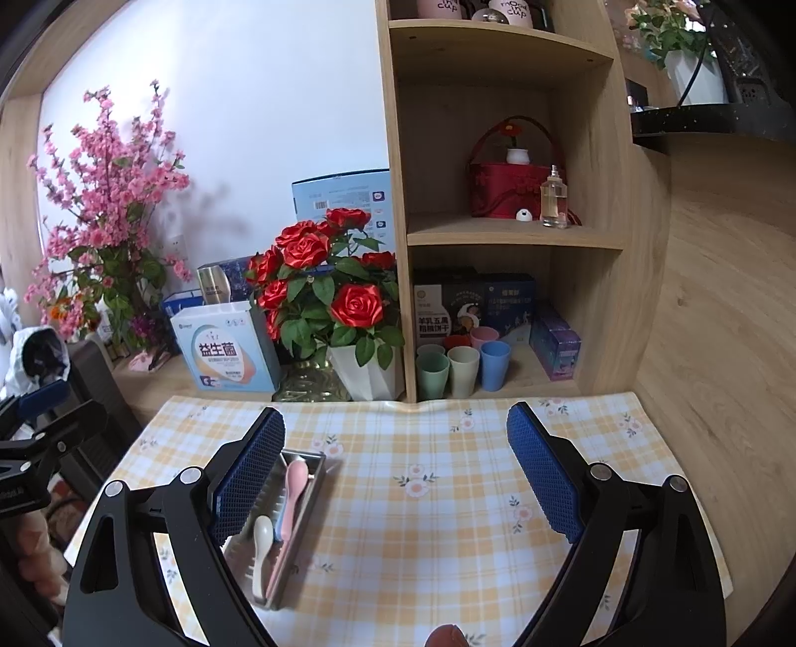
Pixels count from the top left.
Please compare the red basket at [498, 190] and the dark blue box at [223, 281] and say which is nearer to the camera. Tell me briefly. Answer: The red basket is in front.
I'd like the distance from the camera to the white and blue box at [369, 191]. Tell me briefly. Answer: The white and blue box at [369, 191] sits about 707 millimetres away.
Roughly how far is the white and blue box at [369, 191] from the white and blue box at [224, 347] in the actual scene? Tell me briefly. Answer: Straight line: 535 millimetres.
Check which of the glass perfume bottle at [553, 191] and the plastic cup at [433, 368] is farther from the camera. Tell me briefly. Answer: My answer is the plastic cup.
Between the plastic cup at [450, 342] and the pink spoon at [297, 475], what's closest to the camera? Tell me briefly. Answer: Should be the pink spoon.
